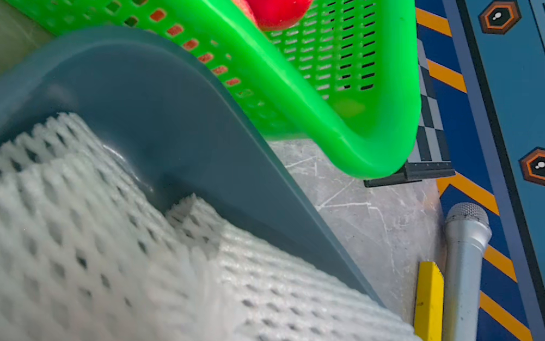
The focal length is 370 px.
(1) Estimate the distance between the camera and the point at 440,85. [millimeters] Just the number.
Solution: 599
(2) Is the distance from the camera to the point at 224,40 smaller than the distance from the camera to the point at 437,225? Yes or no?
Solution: Yes.
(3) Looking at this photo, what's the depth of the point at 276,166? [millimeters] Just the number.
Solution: 153
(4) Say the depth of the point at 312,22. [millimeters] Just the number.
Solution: 255
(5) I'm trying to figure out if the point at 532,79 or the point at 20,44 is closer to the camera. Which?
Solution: point at 20,44
